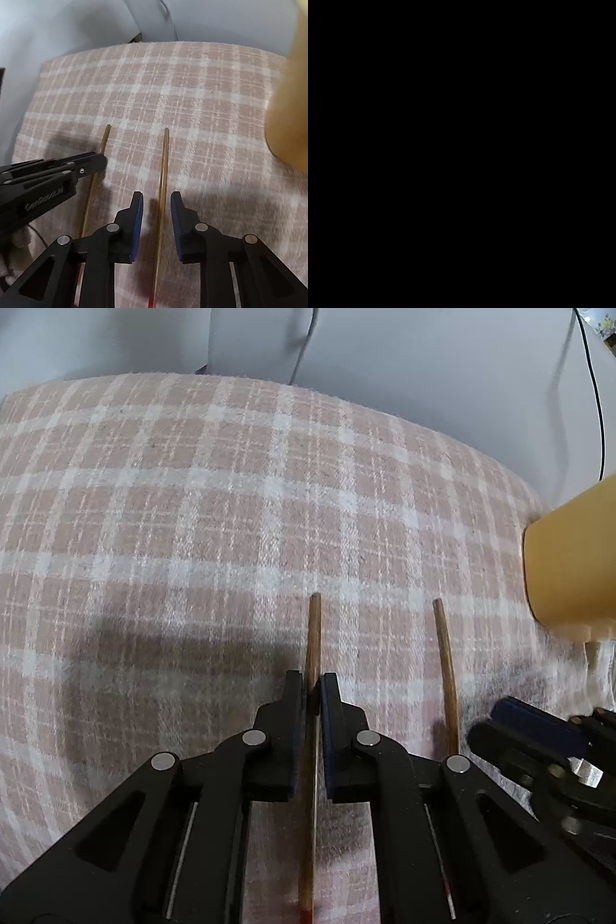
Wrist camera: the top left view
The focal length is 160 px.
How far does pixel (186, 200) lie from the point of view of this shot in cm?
14.4 cm
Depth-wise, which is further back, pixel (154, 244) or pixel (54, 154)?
pixel (54, 154)
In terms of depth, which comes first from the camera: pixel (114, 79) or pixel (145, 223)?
pixel (145, 223)
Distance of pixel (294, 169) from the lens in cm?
11.5 cm
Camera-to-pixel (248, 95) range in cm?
14.5 cm
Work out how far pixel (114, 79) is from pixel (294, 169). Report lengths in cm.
24.0 cm
